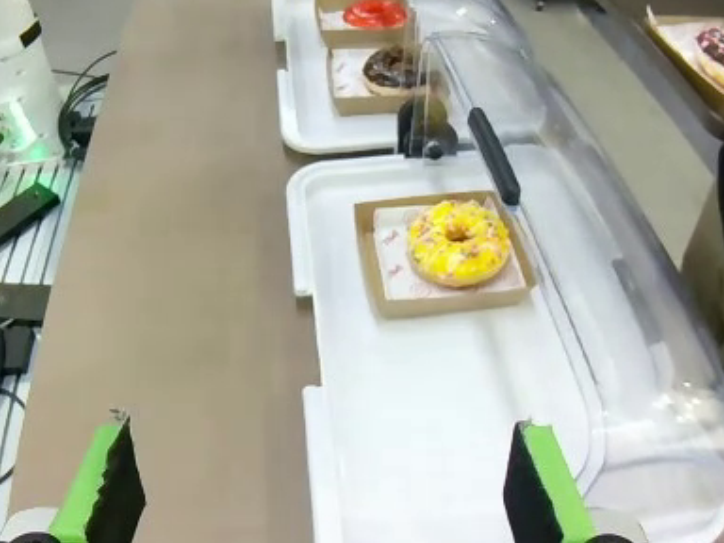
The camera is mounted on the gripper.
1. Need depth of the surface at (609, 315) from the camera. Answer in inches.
14.4 inches.
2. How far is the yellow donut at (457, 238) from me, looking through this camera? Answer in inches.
24.7 inches.
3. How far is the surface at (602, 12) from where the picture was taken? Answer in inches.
118.4 inches.
